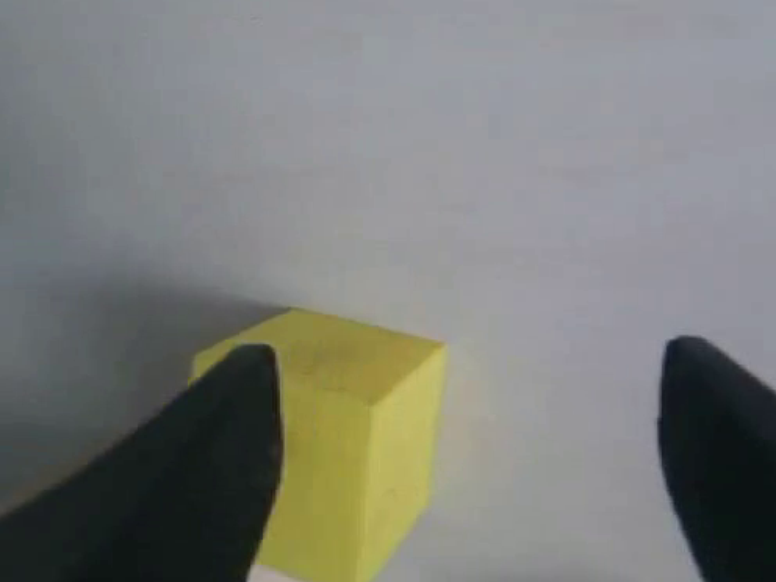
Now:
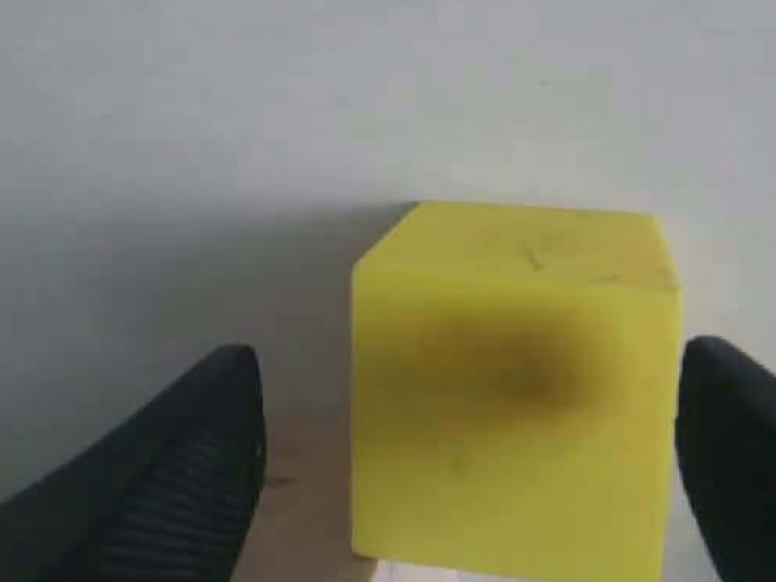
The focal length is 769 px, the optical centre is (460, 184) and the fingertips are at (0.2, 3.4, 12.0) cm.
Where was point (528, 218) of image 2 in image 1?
[349, 333]
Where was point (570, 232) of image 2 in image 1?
[362, 348]
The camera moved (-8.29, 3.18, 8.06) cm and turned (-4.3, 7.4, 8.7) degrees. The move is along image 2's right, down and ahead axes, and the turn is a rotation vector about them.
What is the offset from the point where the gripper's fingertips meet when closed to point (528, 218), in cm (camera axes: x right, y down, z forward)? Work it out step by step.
Match in image 1: (349, 333)
Lens distortion: small
Corrected for the turn = (349, 333) rotated by (4.3, -7.4, -8.7) degrees = (268, 300)
Disparity in x = 268 - 528 = -260 px
Pixels from centre = 268 - 460 = -192 px
Depth = (focal length * move right - pixels from centre * move ahead) / disparity = (769 * (-8.29) - (-192) * 8.06) / (-260) = (-6375.01 - (-1547.52)) / (-260) = -4827.49 / (-260) = 18.6 cm
Right of the camera = (x - centre x) * depth / focal length = (528 - 460) * 18.6 / 769 = 1.6 cm
Down from the camera = (y - centre y) * depth / focal length = (218 - 184) * 18.6 / 769 = 0.8 cm
Offset = (right, down, depth) - fingertips = (1.6, 0.8, 18.6) - (0.2, 3.4, 12.0) = (1.4, -2.6, 6.6) cm
Between the fingers? no
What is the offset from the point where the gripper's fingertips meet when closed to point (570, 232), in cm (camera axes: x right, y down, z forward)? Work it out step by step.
Match in image 1: (362, 348)
Lens distortion: small
Corrected for the turn = (362, 348) rotated by (4.3, -7.4, -8.7) degrees = (283, 312)
Disparity in x = 283 - 570 = -287 px
Pixels from centre = 283 - 460 = -177 px
Depth = (focal length * move right - pixels from centre * move ahead) / disparity = (769 * (-8.29) - (-177) * 8.06) / (-287) = (-6375.01 - (-1426.62)) / (-287) = -4948.39 / (-287) = 17.2 cm
Right of the camera = (x - centre x) * depth / focal length = (570 - 460) * 17.2 / 769 = 2.5 cm
Down from the camera = (y - centre y) * depth / focal length = (232 - 184) * 17.2 / 769 = 1.1 cm
Offset = (right, down, depth) - fingertips = (2.5, 1.1, 17.2) - (0.2, 3.4, 12.0) = (2.3, -2.3, 5.2) cm
Between the fingers? no
